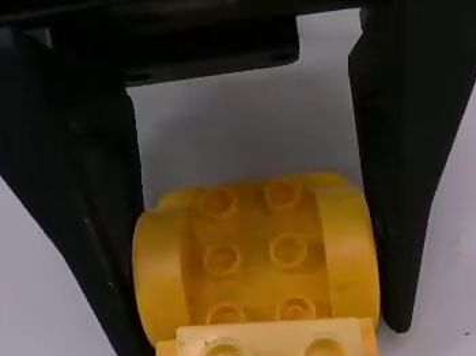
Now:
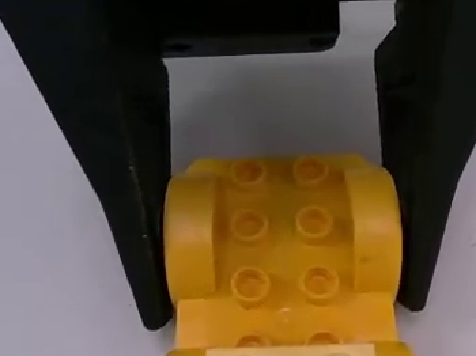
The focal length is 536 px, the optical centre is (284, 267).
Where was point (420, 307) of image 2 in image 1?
[406, 328]
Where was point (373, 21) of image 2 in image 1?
[345, 23]
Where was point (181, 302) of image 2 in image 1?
[159, 344]
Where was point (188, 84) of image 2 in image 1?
[158, 109]
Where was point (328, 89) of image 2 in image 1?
[302, 100]
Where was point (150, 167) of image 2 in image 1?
[114, 213]
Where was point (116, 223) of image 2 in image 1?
[83, 274]
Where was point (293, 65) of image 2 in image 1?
[265, 79]
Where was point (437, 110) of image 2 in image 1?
[397, 136]
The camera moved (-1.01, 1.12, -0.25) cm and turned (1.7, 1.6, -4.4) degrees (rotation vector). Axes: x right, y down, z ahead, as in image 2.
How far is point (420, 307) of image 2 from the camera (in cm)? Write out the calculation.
In image 1: (406, 328)
Lens distortion: small
With the camera's turn undone = (406, 328) rotated by (-1.7, -1.6, 4.4) degrees = (385, 352)
Shift in y = 352 - 307 = 45 px
Pixels from centre = 352 - 267 = 85 px
Depth = (focal length * move down - pixels from centre * move ahead) / shift = (536 * 1.12 - 85 * (-0.25)) / 45 = (600.32 - (-21.25)) / 45 = 621.57 / 45 = 13.8 cm
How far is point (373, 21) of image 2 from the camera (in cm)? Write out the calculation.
In image 1: (345, 23)
Lens distortion: small
With the camera's turn undone = (345, 23) rotated by (-1.7, -1.6, 4.4) degrees = (347, 47)
Shift in x = 347 - 373 = -26 px
Pixels from centre = 347 - 284 = 63 px
Depth = (focal length * move right - pixels from centre * move ahead) / shift = (536 * (-1.01) - 63 * (-0.25)) / (-26) = (-541.36 - (-15.75)) / (-26) = -525.61 / (-26) = 20.2 cm
